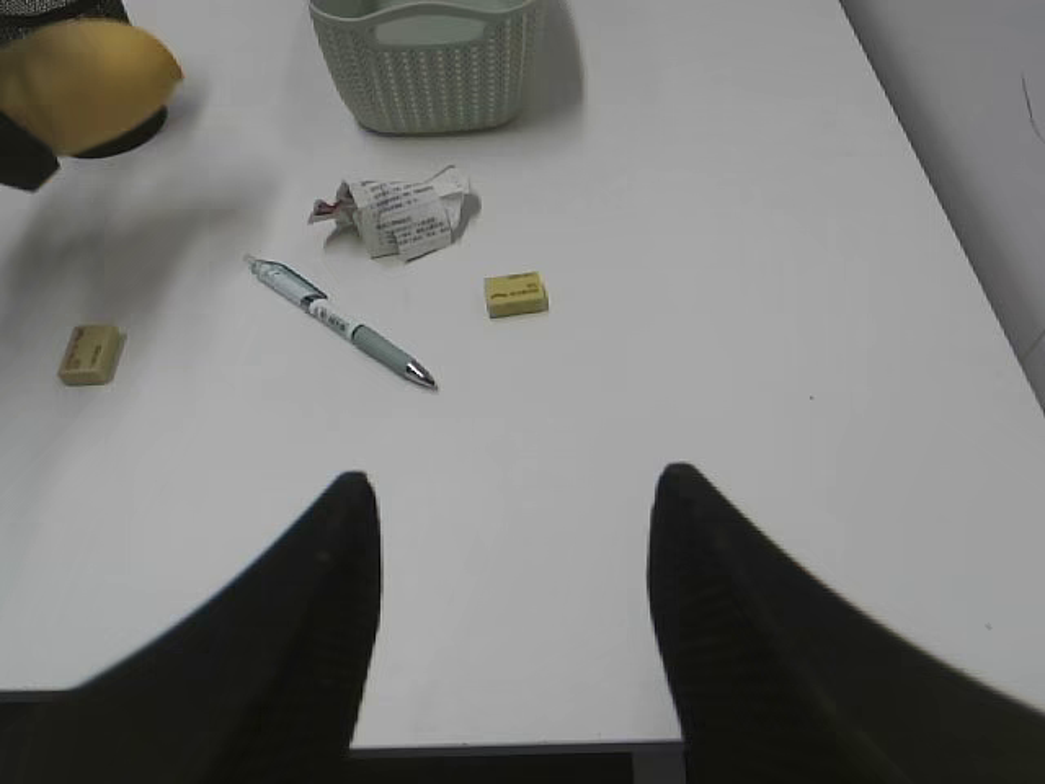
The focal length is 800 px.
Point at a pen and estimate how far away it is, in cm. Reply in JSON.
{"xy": [278, 276], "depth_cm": 45.4}
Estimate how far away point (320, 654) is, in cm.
8.9
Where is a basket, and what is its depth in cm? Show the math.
Location: (415, 66)
Edge pixels: (329, 66), (531, 66)
Span in pixels = 531 - 329 = 202 px
Real span: about 12.6 cm
Depth = focal length * real span / span in pixels = 800 * 12.6 / 202 = 49.9 cm
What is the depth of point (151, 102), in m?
0.401
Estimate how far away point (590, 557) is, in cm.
35.5
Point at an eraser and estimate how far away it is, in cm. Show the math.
Location: (513, 294)
Edge pixels: (485, 298), (544, 290)
Span in pixels = sqrt((544 - 485)^2 + (298 - 290)^2) = 60 px
Real span: about 3.2 cm
Depth = focal length * real span / span in pixels = 800 * 3.2 / 60 = 42.7 cm
